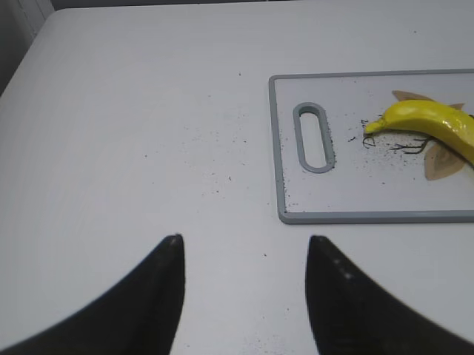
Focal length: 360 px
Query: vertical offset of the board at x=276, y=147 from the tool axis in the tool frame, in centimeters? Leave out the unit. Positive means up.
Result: -5.6
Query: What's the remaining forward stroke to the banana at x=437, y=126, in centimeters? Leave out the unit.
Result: 29.6
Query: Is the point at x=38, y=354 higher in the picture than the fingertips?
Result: no
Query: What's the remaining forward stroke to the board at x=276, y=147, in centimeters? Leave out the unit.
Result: 31.0
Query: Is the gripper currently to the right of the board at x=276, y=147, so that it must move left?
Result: no
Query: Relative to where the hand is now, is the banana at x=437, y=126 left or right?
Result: right
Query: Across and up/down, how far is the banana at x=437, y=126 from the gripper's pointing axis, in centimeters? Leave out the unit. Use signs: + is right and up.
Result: [21.6, -2.8]
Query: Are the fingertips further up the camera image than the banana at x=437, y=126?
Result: no
